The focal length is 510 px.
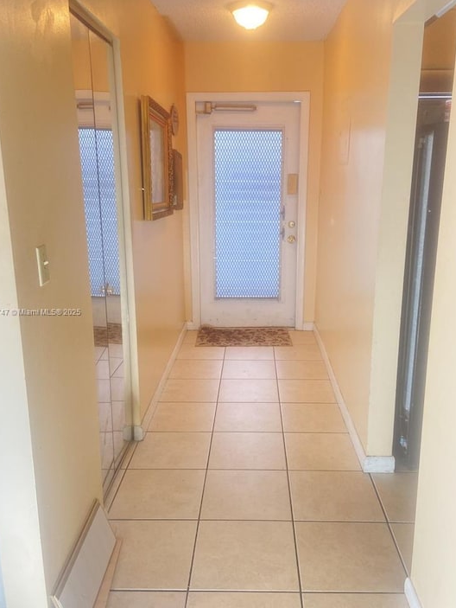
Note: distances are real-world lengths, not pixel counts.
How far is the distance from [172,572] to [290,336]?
284 cm

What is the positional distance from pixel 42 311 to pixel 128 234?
113 cm

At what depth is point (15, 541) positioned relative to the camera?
142cm

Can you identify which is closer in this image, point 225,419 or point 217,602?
point 217,602

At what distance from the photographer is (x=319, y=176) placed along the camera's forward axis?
4297 mm

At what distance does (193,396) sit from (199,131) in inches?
90.9

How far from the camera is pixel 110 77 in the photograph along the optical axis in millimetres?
2298

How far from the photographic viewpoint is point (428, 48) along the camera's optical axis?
7.71 feet

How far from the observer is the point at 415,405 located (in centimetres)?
237

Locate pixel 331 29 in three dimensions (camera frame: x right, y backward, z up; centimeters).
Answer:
(74, -367, 197)

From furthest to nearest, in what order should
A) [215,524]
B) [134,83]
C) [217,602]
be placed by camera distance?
[134,83] > [215,524] > [217,602]

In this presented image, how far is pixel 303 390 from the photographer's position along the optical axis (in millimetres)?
3361

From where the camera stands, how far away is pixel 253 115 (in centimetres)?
428

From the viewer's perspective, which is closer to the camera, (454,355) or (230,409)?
(454,355)

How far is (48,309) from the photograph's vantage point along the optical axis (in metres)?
1.47

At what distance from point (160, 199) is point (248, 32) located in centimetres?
162

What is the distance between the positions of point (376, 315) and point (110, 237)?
125cm

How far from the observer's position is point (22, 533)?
141cm

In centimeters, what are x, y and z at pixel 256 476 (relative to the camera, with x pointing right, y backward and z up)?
(13, -238, -82)

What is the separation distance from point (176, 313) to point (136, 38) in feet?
6.78

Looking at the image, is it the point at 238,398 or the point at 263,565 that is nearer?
the point at 263,565

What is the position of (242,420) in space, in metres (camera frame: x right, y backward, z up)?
(0.08, -2.94, -0.68)

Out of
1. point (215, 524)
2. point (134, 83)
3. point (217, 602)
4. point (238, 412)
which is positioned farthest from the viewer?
point (238, 412)
